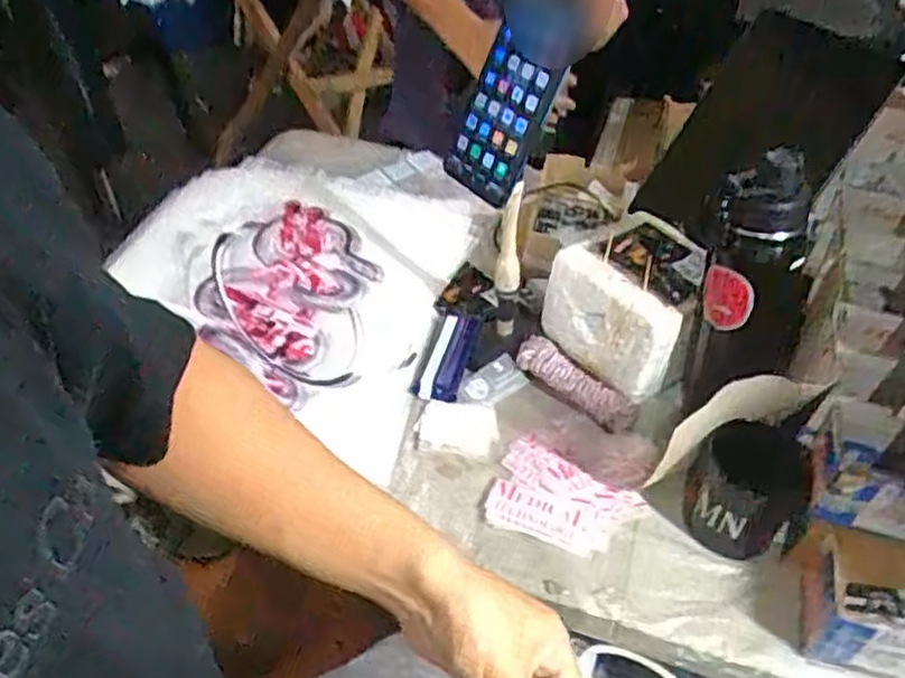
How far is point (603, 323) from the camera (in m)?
0.745
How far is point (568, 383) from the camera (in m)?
0.762
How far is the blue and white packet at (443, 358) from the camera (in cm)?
81.1
